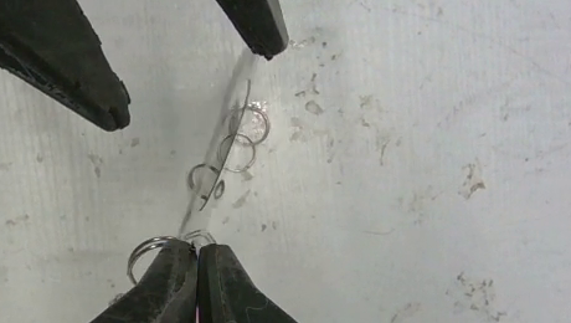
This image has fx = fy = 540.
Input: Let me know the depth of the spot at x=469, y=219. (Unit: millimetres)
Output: 341 mm
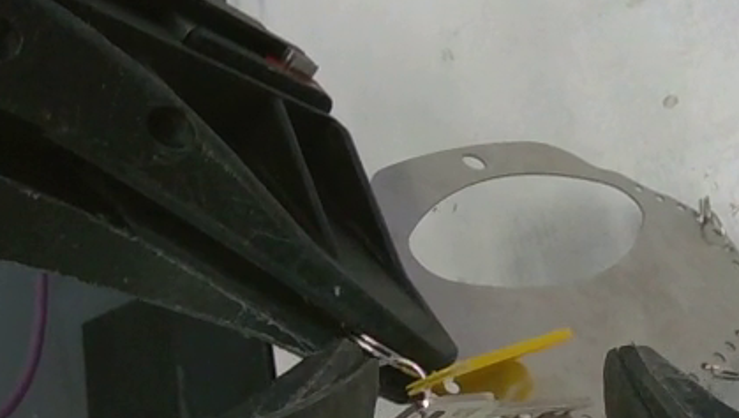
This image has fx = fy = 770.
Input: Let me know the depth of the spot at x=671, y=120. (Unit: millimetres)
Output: 338 mm
